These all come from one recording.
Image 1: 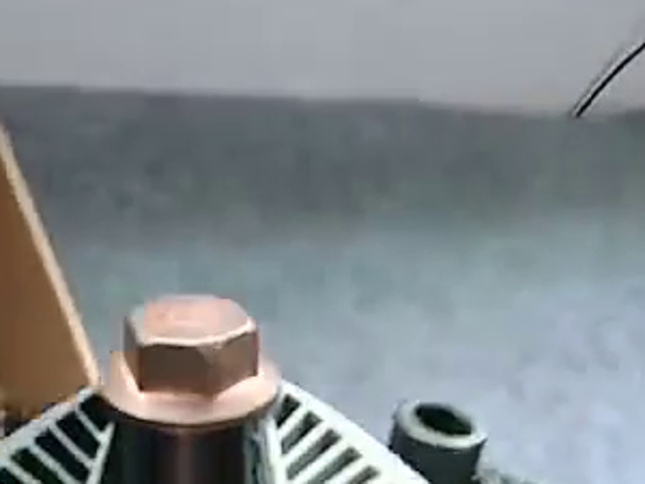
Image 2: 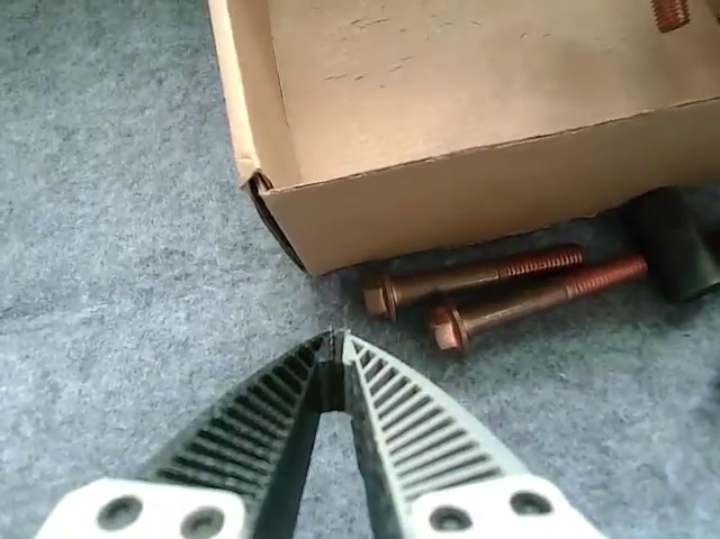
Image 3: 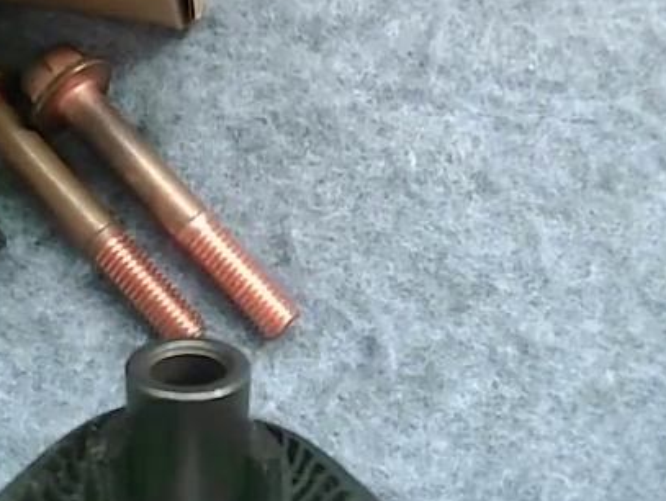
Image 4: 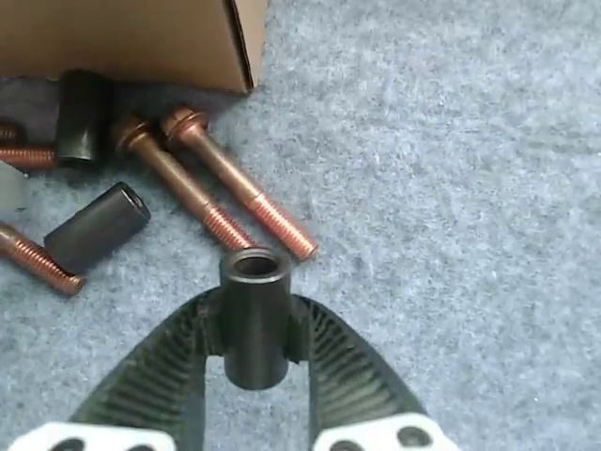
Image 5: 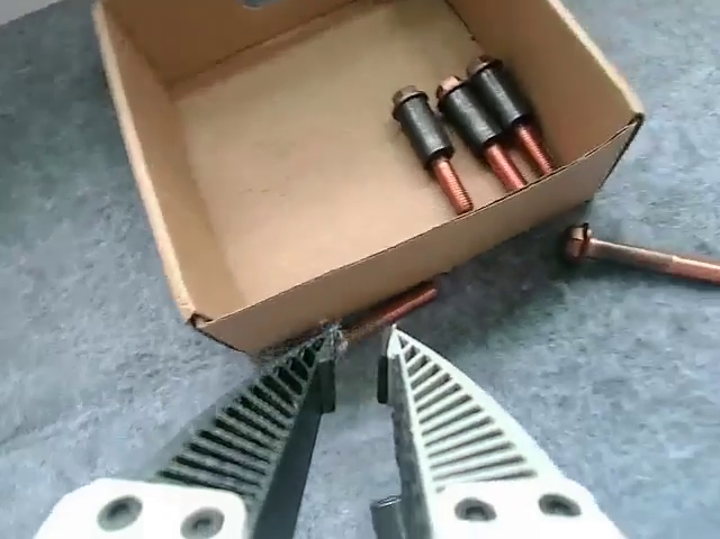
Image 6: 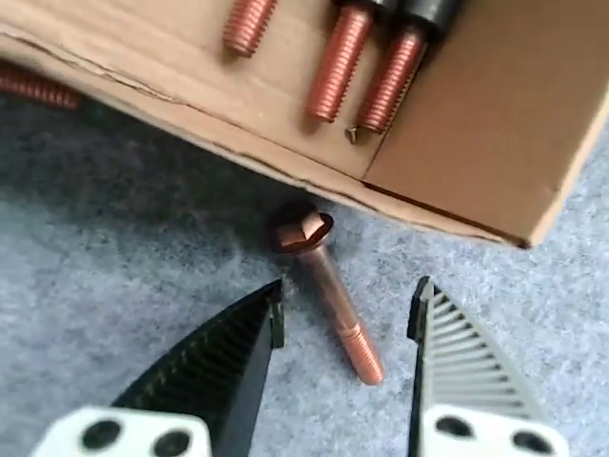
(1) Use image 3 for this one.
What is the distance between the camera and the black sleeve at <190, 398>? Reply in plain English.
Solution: The estimated depth of the black sleeve at <190, 398> from the camera is 10.2 centimetres.
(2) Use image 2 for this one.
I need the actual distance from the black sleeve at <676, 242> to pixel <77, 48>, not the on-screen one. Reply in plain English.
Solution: The distance of the black sleeve at <676, 242> from pixel <77, 48> is about 22.5 centimetres.
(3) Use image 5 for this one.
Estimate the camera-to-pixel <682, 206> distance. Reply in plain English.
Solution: The distance between the lens and pixel <682, 206> is 22.8 centimetres.
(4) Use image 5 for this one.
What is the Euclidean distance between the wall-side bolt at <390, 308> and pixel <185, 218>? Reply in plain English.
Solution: The distance of the wall-side bolt at <390, 308> from pixel <185, 218> is about 9.3 centimetres.
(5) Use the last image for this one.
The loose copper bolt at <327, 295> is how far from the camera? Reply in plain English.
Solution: The loose copper bolt at <327, 295> lies at roughly 13.4 centimetres from the camera.
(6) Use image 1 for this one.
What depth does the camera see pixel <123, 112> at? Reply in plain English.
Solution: The z-distance from the camera to pixel <123, 112> is 52.0 centimetres.
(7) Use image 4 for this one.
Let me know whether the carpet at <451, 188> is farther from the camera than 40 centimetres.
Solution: No.
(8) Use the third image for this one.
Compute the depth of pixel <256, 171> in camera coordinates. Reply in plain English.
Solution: From the lens, pixel <256, 171> is about 16.1 centimetres away.
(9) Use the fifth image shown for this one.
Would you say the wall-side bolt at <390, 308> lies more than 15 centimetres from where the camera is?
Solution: Yes.
